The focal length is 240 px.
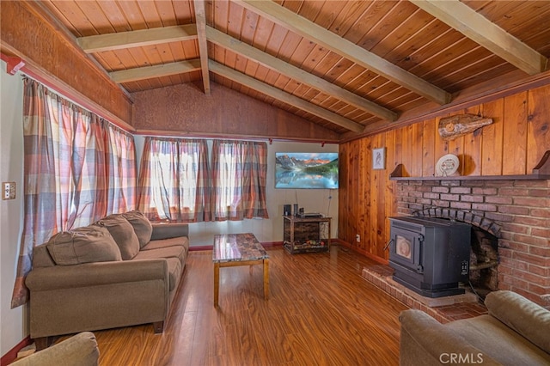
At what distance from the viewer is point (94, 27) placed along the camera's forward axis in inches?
89.9

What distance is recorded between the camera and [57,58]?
2090 millimetres

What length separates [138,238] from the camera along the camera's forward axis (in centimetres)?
307

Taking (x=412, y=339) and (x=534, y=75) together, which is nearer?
(x=412, y=339)

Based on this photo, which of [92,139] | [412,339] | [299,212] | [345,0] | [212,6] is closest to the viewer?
[412,339]

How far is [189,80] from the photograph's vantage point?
4176 millimetres

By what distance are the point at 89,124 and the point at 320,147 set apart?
148 inches

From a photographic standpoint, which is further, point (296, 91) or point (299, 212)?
point (299, 212)

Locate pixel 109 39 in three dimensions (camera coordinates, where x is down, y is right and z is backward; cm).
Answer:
(-143, -165, -242)

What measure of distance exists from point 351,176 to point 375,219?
1017 millimetres

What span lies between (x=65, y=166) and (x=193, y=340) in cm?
198

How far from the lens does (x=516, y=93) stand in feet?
6.98

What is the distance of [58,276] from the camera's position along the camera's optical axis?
185 centimetres

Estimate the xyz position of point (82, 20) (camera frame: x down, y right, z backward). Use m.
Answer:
(-1.43, -1.70, -2.14)

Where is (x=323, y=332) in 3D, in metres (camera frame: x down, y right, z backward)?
(1.29, 0.42, -2.10)

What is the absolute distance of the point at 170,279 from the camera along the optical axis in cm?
227

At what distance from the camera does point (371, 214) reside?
4.07 meters

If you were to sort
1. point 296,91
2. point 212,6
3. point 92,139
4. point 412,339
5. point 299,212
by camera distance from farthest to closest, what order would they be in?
point 299,212 → point 296,91 → point 92,139 → point 212,6 → point 412,339

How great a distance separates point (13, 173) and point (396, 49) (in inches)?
130

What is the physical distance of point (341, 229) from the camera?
4977 millimetres

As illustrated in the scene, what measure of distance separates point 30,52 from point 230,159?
9.53 ft

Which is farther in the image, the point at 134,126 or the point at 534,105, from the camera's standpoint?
the point at 134,126

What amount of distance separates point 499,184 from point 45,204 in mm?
3944
